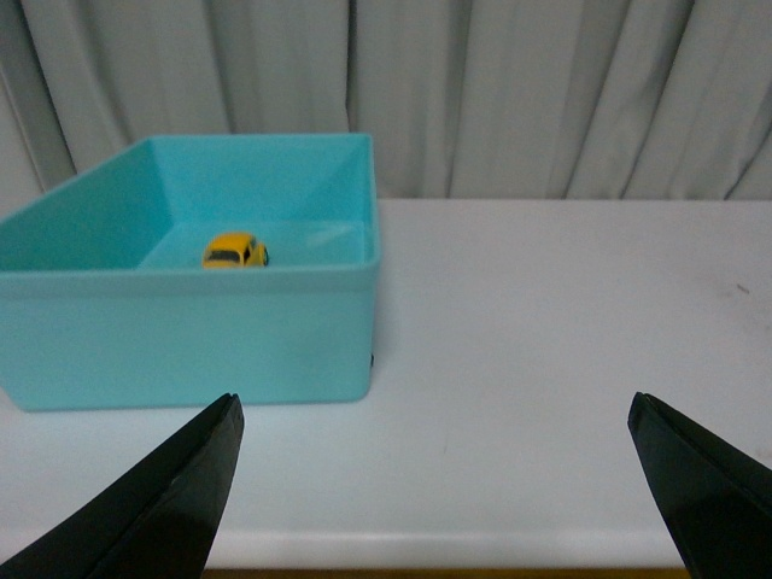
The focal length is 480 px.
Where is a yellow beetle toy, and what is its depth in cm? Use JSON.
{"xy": [235, 250], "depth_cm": 45.0}
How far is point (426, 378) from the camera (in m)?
0.359
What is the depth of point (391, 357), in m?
0.378
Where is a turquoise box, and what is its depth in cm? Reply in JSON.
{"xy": [193, 338], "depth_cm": 28.7}
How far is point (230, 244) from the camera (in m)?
0.460
